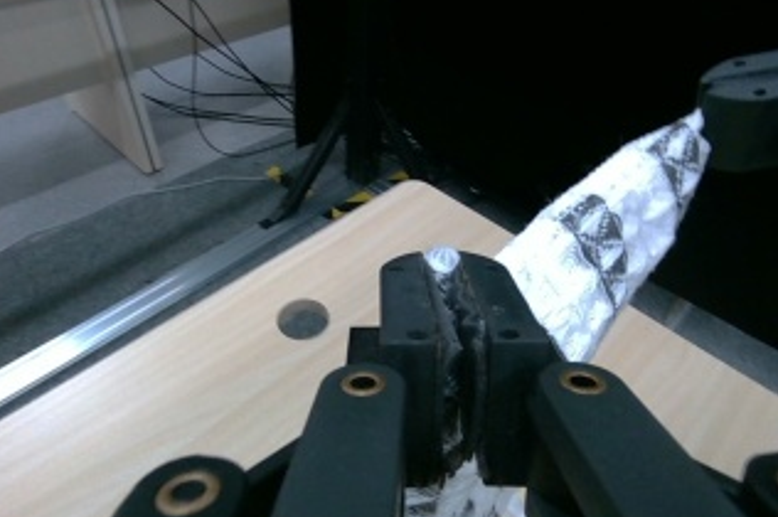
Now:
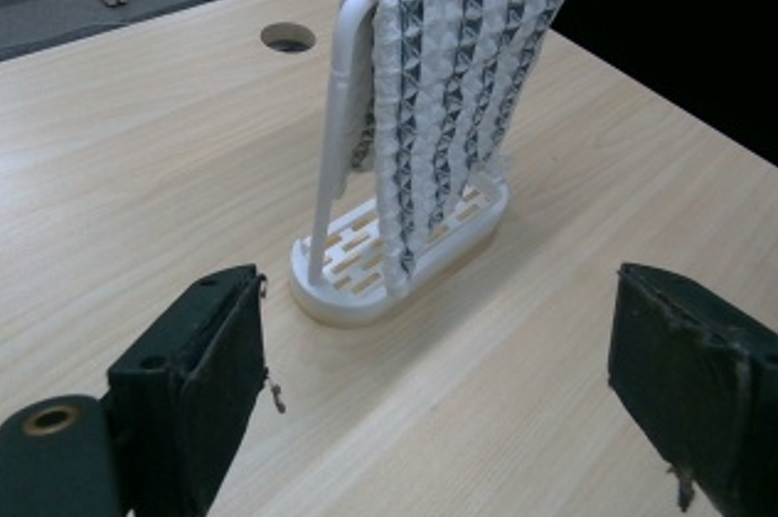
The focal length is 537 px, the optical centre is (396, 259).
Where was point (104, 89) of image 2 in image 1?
[133, 419]
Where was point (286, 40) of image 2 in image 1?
[302, 313]
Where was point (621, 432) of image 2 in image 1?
out of view
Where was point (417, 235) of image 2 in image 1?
out of view
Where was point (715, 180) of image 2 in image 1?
[743, 444]
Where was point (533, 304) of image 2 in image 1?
out of view
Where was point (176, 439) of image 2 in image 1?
on the gripper
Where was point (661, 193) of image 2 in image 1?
hidden
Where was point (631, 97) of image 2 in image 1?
[645, 339]
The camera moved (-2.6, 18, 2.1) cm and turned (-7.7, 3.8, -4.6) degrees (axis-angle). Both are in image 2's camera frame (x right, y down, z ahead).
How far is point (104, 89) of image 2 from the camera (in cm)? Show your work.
Same point in image 1: (133, 419)
Lens distortion: small
With the camera's turn undone = (133, 419) rotated by (7.7, -3.8, 4.6) degrees = (86, 324)
Parallax in y = 324 - 89 = 235 px
Pixels from centre = 324 - 259 = 65 px
Depth = (focal length * move down - pixels from centre * move ahead) / parallax = (537 * 18 - 65 * 2.1) / 235 = (9666 - 136.5) / 235 = 9529.5 / 235 = 40.6 cm
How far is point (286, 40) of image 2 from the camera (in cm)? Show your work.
Same point in image 1: (302, 313)
Lens distortion: small
With the camera's turn undone = (302, 313) rotated by (7.7, -3.8, 4.6) degrees = (264, 232)
Parallax in y = 232 - 40 = 192 px
Pixels from centre = 232 - 259 = -27 px
Depth = (focal length * move down - pixels from centre * move ahead) / parallax = (537 * 18 - (-27) * 2.1) / 192 = (9666 - (-56.7)) / 192 = 9722.7 / 192 = 50.6 cm
